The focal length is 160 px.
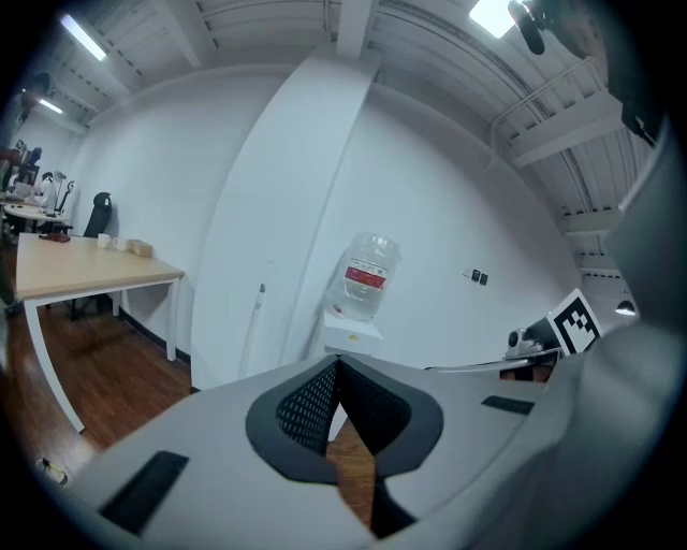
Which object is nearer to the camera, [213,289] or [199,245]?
[213,289]

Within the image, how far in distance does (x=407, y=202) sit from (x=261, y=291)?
3.598ft

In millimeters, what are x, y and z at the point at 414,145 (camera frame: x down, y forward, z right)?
(-1037, 1044, 586)

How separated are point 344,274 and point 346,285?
0.194 ft

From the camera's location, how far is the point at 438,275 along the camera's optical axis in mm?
1147

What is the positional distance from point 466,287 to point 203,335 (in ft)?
6.32

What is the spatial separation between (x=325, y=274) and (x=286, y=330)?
41.3cm

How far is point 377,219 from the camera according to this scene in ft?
3.41

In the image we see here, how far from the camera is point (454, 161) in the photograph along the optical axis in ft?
3.65

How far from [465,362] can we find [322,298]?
62.65 inches

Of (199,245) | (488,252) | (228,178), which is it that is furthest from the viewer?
(488,252)

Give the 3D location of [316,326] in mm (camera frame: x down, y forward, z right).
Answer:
(344, 1028, -171)

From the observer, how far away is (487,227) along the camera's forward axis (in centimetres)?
121.6

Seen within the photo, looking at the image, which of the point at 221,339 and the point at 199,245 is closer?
the point at 221,339

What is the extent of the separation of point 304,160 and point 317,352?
96.6 centimetres

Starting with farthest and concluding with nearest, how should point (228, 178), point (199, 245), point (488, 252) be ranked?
point (488, 252) > point (199, 245) > point (228, 178)

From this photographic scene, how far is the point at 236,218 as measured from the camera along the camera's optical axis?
0.69 meters

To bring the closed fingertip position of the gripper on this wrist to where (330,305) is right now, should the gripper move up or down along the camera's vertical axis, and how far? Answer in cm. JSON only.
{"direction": "down", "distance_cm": 12.7}

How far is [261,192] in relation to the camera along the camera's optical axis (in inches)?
27.36

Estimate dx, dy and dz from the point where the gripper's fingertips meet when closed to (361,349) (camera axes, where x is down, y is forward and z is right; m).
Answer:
(0.327, 0.654, 0.087)

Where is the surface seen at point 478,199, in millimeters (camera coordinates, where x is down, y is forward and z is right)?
(-700, 1179, 1275)

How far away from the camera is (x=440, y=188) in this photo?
1.10 m

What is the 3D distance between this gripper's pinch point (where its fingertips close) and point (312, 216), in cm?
72.1

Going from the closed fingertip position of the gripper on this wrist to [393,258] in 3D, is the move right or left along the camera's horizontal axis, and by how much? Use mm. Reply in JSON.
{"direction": "right", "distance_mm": 254}

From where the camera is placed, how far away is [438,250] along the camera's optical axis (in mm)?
1133

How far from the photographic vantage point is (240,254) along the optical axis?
0.70 m

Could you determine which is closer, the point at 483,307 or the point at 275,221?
the point at 275,221
